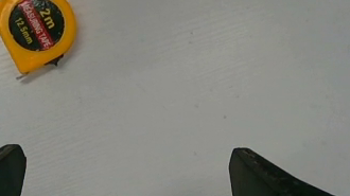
Q: How far do the arm's fingertips sit from the yellow-black tape measure seen at 34,29 in cm? Number only.
A: 18.5
